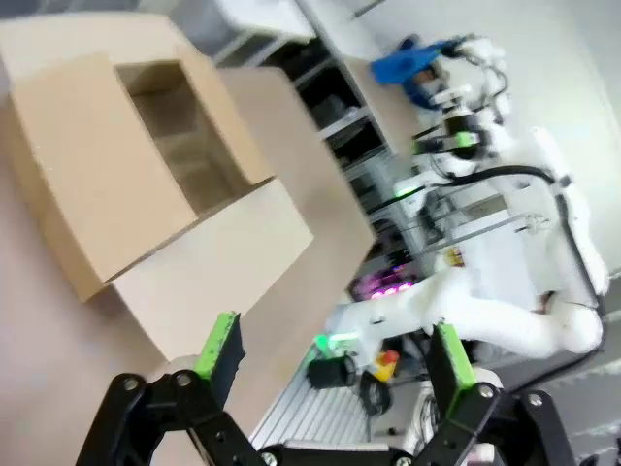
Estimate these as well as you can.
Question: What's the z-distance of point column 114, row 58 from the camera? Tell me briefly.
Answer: The depth is 38.6 cm.

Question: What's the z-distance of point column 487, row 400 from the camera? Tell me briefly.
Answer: The depth is 8.2 cm.

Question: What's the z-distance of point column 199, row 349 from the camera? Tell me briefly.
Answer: The depth is 35.2 cm.

